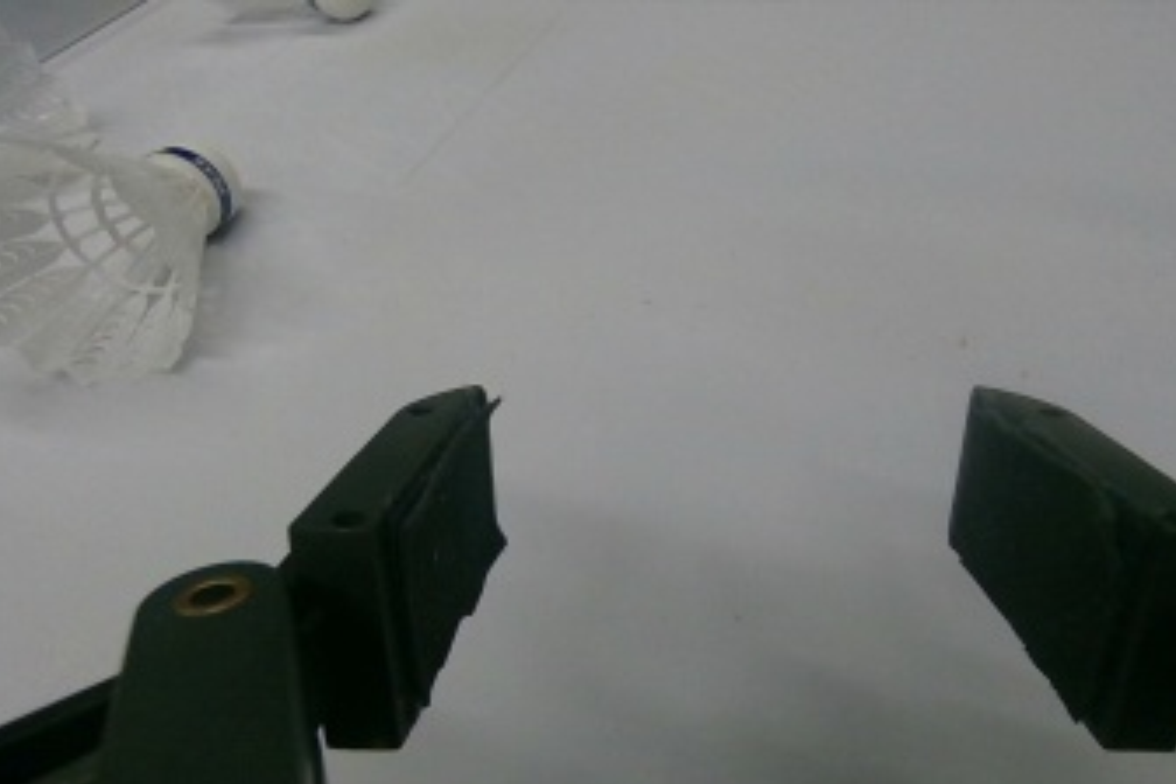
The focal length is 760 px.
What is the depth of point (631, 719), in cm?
12.4
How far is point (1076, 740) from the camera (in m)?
0.114
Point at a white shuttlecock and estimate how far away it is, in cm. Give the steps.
Position in the image: (68, 229)
Endpoints: (77, 379), (83, 152)
Size in the image = √((83 - 77)² + (379 - 152)²) = 227 px
True size ≈ 5.8 cm
Depth = focal length · true size / size in the image = 760 · 5.8 / 227 = 19.4 cm
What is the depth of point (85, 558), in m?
0.160
